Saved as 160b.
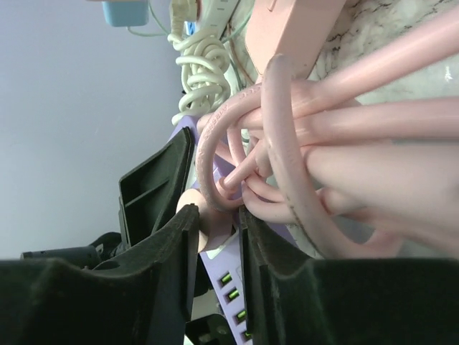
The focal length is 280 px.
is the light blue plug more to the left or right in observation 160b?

Left.

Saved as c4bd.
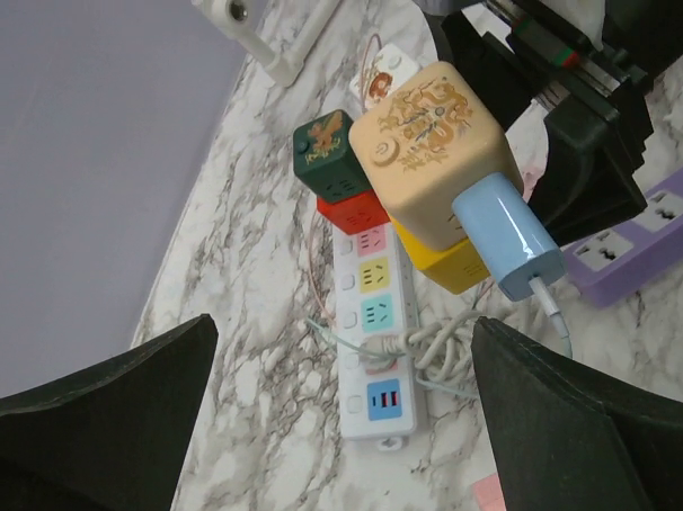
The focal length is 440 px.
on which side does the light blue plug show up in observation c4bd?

Right.

